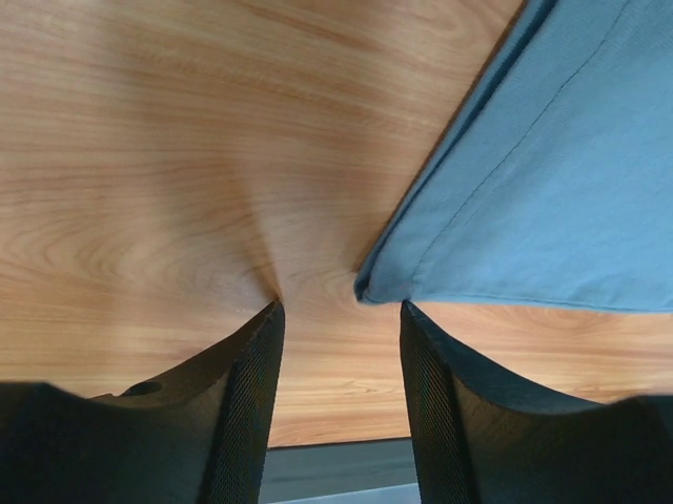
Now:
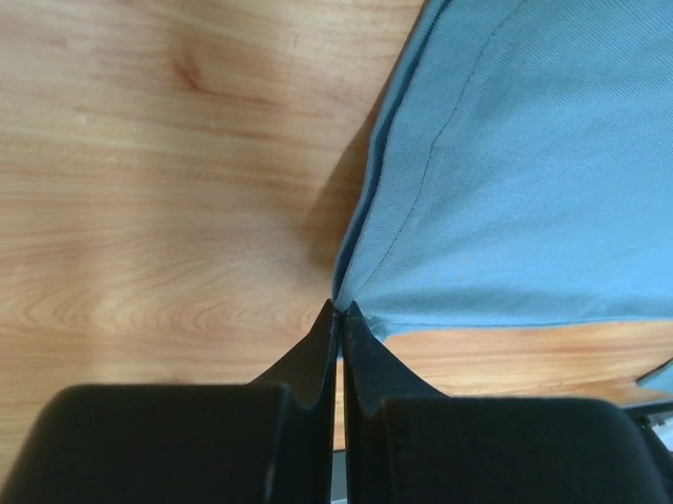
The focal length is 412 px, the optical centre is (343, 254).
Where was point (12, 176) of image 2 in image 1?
[40, 64]
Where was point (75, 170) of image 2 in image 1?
[122, 64]
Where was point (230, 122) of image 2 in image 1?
[327, 17]
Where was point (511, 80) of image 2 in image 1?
out of view
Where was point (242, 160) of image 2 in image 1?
[330, 74]
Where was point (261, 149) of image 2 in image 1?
[356, 62]
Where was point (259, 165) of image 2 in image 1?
[349, 84]
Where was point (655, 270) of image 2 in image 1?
out of view
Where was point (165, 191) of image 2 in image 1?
[230, 108]
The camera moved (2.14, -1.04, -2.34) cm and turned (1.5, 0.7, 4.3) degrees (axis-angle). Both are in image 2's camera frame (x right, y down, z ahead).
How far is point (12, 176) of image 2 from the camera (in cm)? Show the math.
Same point in image 1: (40, 64)
Lens distortion: small
Corrected for the turn = (40, 64) rotated by (-1.5, -0.7, -4.3) degrees = (23, 98)
Disparity in y = 98 − 176 = -78 px
Pixels from centre = 98 − 254 = -156 px
Depth = (focal length × move down − pixels from centre × move ahead) / disparity = (412 × (-1.04) − (-156) × (-2.34)) / (-78) = (-428.48 − 365.04) / (-78) = -793.52 / (-78) = 10.2 cm
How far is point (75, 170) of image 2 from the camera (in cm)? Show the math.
Same point in image 1: (122, 64)
Lens distortion: small
Corrected for the turn = (122, 64) rotated by (-1.5, -0.7, -4.3) degrees = (105, 93)
Disparity in y = 93 − 170 = -77 px
Pixels from centre = 93 − 254 = -161 px
Depth = (focal length × move down − pixels from centre × move ahead) / disparity = (412 × (-1.04) − (-161) × (-2.34)) / (-77) = (-428.48 − 376.74) / (-77) = -805.22 / (-77) = 10.5 cm
